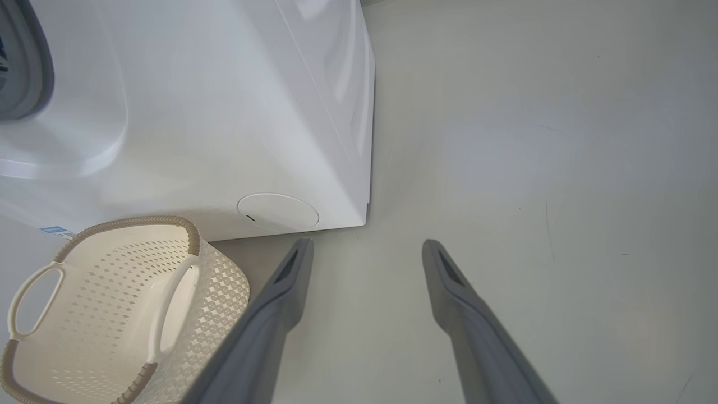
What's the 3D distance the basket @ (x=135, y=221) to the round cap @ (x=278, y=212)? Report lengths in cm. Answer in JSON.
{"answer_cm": 20.7}
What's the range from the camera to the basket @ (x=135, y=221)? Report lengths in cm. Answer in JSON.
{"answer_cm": 37.7}
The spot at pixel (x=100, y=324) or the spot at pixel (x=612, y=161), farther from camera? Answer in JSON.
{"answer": "spot at pixel (x=100, y=324)"}
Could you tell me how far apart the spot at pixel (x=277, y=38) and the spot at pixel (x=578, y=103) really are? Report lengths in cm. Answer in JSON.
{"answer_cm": 45.8}
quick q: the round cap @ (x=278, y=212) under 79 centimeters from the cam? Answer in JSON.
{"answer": true}
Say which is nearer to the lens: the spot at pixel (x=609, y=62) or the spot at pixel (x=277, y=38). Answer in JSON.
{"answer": "spot at pixel (x=277, y=38)"}
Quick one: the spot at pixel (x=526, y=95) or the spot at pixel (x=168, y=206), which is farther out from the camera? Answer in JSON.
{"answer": "spot at pixel (x=526, y=95)"}
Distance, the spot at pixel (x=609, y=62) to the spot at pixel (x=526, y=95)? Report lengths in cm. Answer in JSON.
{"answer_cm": 15.0}
